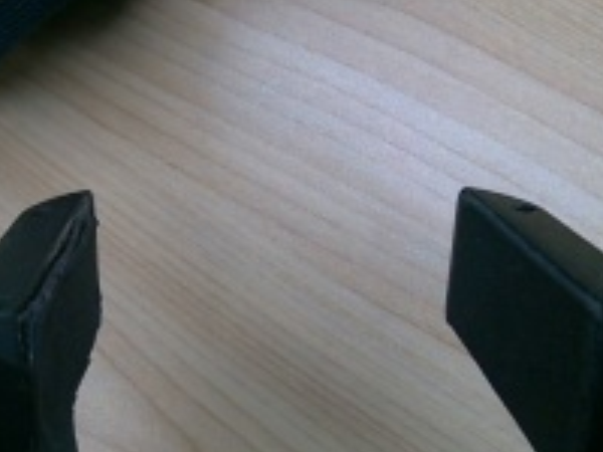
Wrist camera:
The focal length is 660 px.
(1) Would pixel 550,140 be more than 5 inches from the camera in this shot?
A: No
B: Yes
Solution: B: Yes
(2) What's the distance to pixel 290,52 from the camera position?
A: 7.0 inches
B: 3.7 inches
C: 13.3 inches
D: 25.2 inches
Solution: A: 7.0 inches
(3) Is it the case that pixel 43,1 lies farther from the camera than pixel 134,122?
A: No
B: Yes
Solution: A: No
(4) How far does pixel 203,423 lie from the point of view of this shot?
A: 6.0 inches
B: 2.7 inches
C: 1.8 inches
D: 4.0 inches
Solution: A: 6.0 inches
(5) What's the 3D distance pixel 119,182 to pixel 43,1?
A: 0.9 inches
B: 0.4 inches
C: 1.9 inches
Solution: C: 1.9 inches
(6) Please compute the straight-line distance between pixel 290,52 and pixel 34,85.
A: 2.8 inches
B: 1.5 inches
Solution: A: 2.8 inches
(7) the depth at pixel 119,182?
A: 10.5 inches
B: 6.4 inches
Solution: B: 6.4 inches
